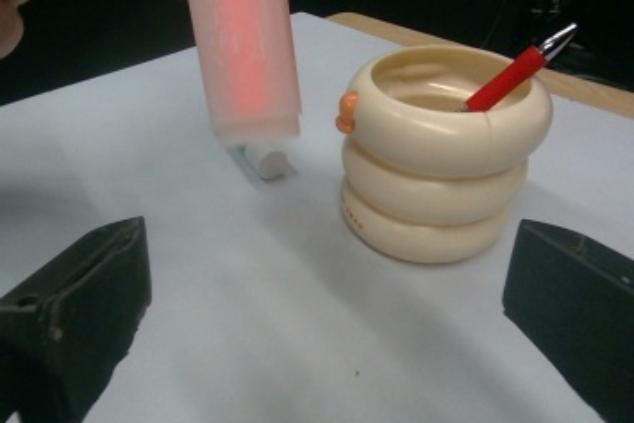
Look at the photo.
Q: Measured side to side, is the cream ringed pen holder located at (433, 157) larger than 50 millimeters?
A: Yes.
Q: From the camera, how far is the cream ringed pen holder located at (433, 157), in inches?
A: Approximately 6.9 inches.
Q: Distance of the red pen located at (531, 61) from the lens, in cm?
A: Approximately 18.2 centimeters.
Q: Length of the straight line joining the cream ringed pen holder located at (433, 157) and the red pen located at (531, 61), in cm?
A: Approximately 6.9 centimeters.
